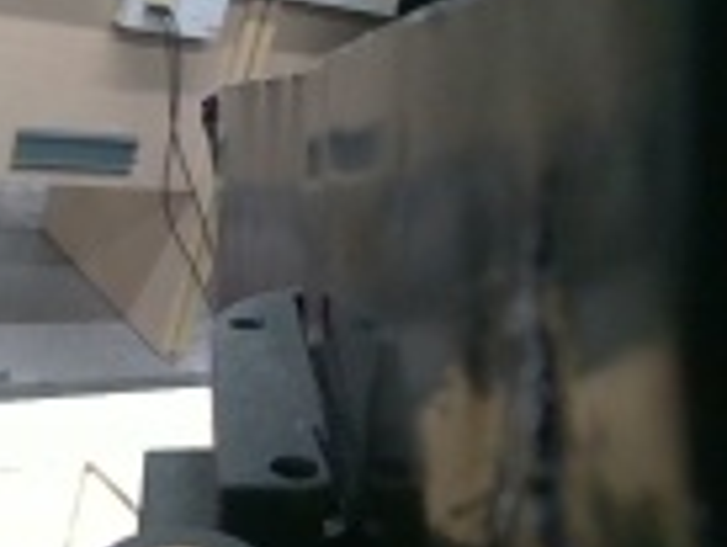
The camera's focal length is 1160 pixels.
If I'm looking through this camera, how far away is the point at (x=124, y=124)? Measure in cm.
181.1
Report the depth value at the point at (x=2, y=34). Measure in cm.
162.3
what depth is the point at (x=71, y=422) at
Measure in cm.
64.4
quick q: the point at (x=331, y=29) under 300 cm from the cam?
Yes.
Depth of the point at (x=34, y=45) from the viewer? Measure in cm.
165.8
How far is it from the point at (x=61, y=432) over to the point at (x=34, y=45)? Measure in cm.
115.2
